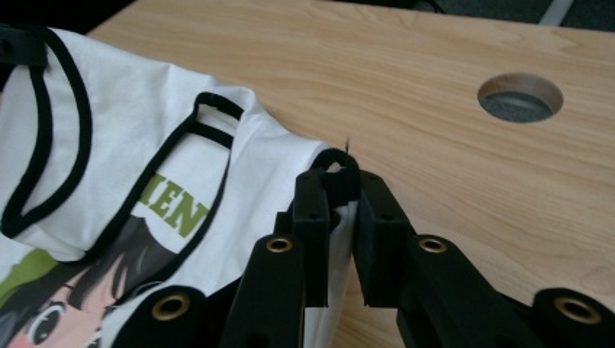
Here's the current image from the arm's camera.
Please report the distance between the lens and the spot at (199, 197).
1. 0.12 m
2. 0.21 m
3. 0.04 m
4. 0.07 m
Answer:
2
Calculate the distance from the spot at (179, 105) to the spot at (199, 197).
1. 0.12 m
2. 0.21 m
3. 0.07 m
Answer:
3
How much distance separates the camera from the spot at (179, 105)?
1. 0.35 m
2. 0.15 m
3. 0.23 m
Answer:
3
distance camera the spot at (335, 267)
1. 0.09 m
2. 0.06 m
3. 0.04 m
Answer:
1
